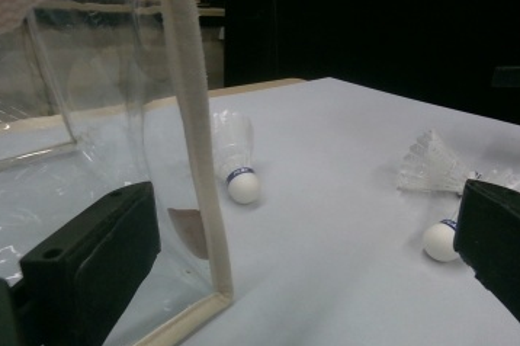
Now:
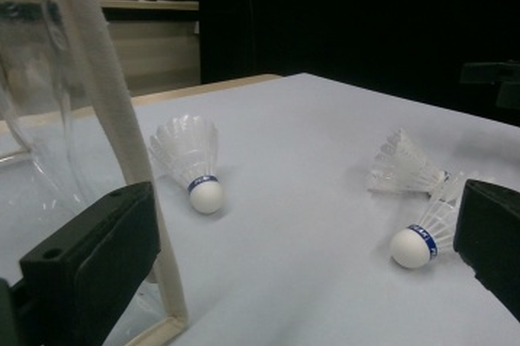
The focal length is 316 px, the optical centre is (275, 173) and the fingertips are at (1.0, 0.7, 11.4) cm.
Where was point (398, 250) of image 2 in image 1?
[430, 244]
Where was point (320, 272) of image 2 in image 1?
[353, 261]
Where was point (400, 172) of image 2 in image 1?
[430, 171]
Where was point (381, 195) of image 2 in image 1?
[410, 193]
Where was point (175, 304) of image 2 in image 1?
[222, 280]
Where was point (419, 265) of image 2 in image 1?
[451, 258]
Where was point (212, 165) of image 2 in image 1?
[249, 158]
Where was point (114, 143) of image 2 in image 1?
[188, 135]
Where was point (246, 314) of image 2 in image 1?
[286, 295]
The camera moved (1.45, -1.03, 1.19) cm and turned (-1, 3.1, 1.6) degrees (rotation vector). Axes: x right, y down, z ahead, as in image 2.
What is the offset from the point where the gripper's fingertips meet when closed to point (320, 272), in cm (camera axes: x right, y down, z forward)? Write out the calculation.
Match in image 1: (353, 261)
Lens distortion: small
Corrected for the turn = (353, 261) rotated by (1, -3.1, -1.6) degrees = (337, 252)
Shift in y = 252 - 272 = -20 px
Pixels from centre = 252 - 173 = 79 px
Depth = (focal length * move down - pixels from centre * move ahead) / shift = (316 * (-1.03) - 79 * 1.19) / (-20) = (-325.48 - 94.01) / (-20) = -419.49 / (-20) = 21.0 cm
Right of the camera = (x - centre x) * depth / focal length = (320 - 275) * 21.0 / 316 = 3.0 cm
Down from the camera = (y - centre y) * depth / focal length = (272 - 173) * 21.0 / 316 = 6.6 cm
From the fingertips = (right, down, depth) - fingertips = (3.0, 6.6, 21.0) - (1.0, 0.7, 11.4) = (2.0, 5.9, 9.6) cm
Between the fingers? no
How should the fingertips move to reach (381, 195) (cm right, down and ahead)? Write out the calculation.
Match in image 1: (410, 193)
Lens distortion: small
Corrected for the turn = (410, 193) rotated by (1, -3.1, -1.6) degrees = (391, 184)
Shift in y = 184 - 195 = -11 px
Pixels from centre = 184 - 173 = 11 px
Depth = (focal length * move down - pixels from centre * move ahead) / shift = (316 * (-1.03) - 11 * 1.19) / (-11) = (-325.48 - 13.09) / (-11) = -338.57 / (-11) = 30.8 cm
Right of the camera = (x - centre x) * depth / focal length = (381 - 275) * 30.8 / 316 = 10.3 cm
Down from the camera = (y - centre y) * depth / focal length = (195 - 173) * 30.8 / 316 = 2.1 cm
From the fingertips = (right, down, depth) - fingertips = (10.3, 2.1, 30.8) - (1.0, 0.7, 11.4) = (9.3, 1.4, 19.4) cm
Between the fingers? no
